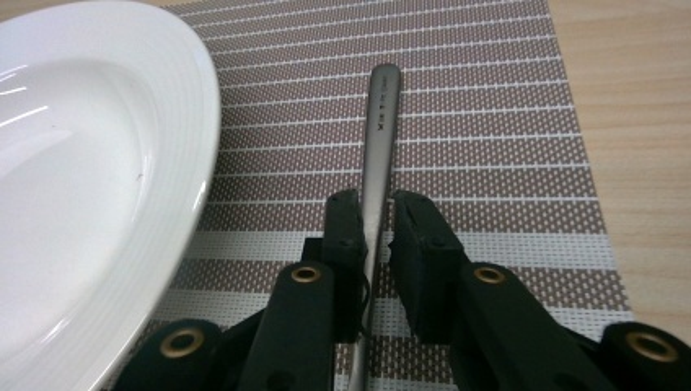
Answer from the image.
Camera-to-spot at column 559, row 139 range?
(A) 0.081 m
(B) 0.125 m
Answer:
B
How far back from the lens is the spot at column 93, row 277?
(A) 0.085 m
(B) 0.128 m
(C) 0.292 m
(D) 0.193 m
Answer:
B
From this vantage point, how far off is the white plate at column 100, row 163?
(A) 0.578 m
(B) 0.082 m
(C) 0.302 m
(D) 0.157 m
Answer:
D
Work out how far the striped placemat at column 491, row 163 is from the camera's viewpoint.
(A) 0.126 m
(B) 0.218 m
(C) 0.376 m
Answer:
A
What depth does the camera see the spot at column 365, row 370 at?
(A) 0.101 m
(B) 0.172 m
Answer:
A
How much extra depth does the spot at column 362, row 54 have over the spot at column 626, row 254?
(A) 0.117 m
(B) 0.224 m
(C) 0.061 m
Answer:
C
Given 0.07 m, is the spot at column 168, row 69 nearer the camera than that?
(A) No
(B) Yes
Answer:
A
